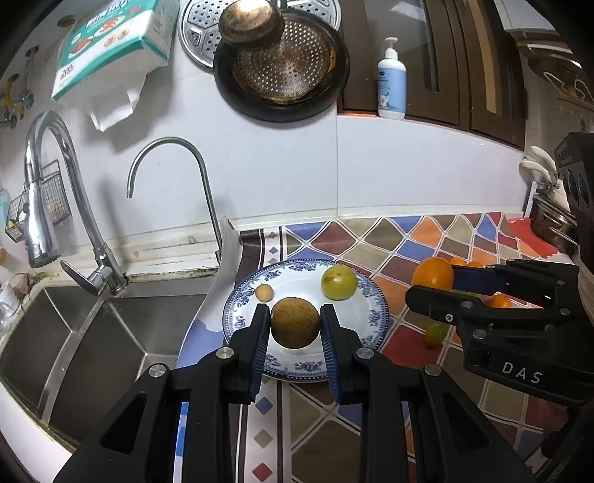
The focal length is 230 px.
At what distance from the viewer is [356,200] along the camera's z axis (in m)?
0.45

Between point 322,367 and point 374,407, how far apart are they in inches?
7.38

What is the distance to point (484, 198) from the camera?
1.517 ft

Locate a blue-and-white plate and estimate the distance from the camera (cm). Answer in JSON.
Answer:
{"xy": [368, 297], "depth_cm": 30.5}

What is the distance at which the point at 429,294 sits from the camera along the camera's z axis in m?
0.12

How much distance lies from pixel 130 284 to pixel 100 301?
0.09 m

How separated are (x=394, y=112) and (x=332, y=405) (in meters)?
0.49

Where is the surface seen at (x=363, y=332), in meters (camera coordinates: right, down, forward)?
(0.084, 0.097, 0.256)

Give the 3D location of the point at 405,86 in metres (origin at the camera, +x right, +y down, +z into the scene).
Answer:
(0.225, -0.334, 0.328)

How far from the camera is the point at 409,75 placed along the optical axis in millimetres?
361

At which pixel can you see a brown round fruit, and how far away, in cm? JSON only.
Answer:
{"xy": [295, 322], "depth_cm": 10.6}

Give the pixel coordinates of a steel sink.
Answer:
[74,334]

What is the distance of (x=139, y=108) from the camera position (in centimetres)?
29.5

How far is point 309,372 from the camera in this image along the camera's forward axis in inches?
8.39

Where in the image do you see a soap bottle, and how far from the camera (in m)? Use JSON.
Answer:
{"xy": [392, 80], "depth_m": 0.319}

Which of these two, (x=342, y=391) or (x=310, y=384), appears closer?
(x=342, y=391)

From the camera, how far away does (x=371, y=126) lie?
1.204 ft

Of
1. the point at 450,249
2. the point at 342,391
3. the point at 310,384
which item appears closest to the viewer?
the point at 342,391

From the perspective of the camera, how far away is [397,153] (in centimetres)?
39.7

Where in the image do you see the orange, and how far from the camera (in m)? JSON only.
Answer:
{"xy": [433, 273], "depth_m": 0.124}

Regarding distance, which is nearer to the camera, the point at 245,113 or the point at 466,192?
the point at 245,113

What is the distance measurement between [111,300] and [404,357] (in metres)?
0.54
